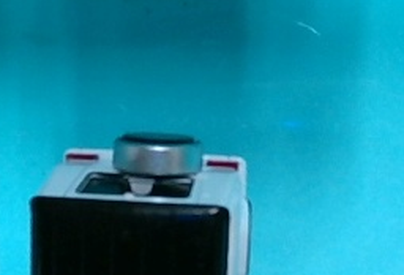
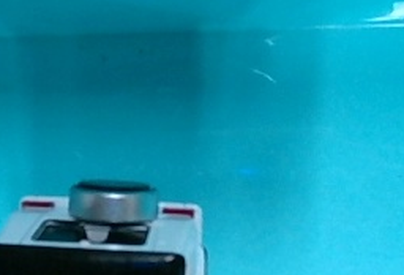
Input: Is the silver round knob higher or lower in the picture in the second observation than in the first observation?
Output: lower
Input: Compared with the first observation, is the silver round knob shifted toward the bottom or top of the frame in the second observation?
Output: bottom
